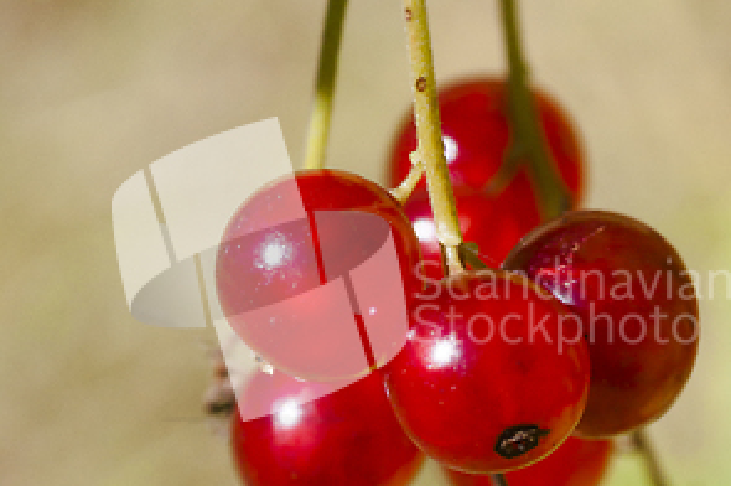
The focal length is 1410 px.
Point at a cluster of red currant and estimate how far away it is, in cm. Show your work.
Pixel: (459, 333)
Edge pixels: (261, 358), (692, 288)
Size in pixels = √((692 − 261)² + (358 − 288)²) = 437 px
True size ≈ 1.8 cm
Distance from the camera = focal length × true size / size in pixels = 1410 × 1.8 / 437 = 5.8 cm
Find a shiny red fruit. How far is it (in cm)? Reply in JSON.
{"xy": [618, 311], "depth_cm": 6.0}
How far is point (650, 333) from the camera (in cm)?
6.0
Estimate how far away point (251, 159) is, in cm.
6.5
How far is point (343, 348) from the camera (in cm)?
5.7
